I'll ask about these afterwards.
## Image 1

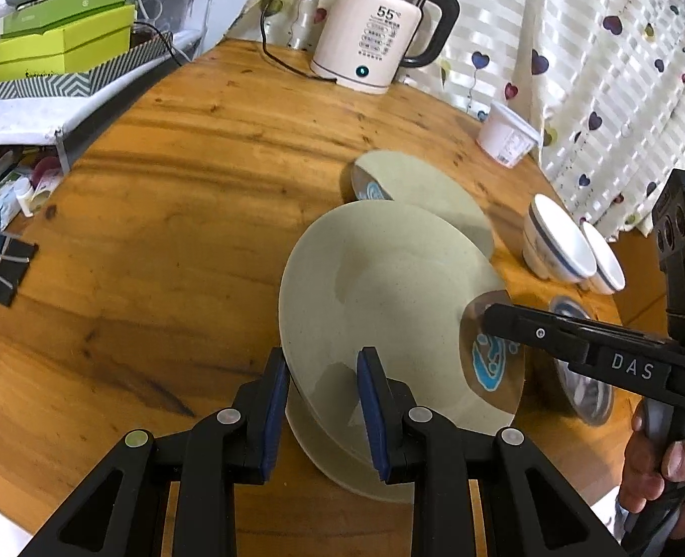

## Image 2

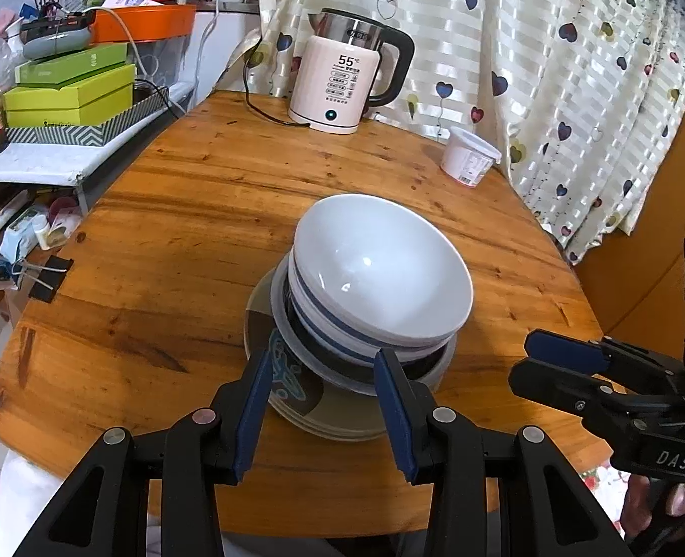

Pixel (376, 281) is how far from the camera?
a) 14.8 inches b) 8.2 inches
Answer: b
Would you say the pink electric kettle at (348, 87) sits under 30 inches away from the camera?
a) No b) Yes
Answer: b
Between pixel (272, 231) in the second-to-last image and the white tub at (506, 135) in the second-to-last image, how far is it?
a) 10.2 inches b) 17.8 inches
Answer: b
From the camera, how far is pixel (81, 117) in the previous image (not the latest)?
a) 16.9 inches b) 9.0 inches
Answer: b
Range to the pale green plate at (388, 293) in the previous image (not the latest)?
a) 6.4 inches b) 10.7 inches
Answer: a
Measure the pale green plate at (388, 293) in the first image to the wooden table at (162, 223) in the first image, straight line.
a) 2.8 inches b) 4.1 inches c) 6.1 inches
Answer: c
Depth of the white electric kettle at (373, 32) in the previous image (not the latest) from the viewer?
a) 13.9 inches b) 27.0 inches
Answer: a
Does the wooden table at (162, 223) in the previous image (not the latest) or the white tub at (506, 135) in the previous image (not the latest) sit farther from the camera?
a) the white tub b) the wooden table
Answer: a
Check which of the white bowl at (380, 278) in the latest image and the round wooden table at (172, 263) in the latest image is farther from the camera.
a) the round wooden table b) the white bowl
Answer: a
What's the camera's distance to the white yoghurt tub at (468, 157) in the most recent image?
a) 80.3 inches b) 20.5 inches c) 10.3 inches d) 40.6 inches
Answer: b
